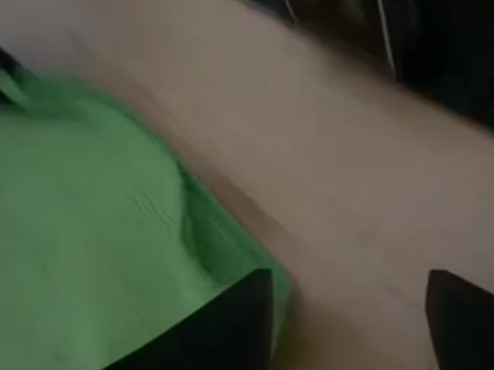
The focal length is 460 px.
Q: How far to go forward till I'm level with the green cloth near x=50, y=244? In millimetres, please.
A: Around 65 millimetres forward.
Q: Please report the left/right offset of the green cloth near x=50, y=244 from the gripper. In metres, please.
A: For the green cloth near x=50, y=244: 0.114 metres left.
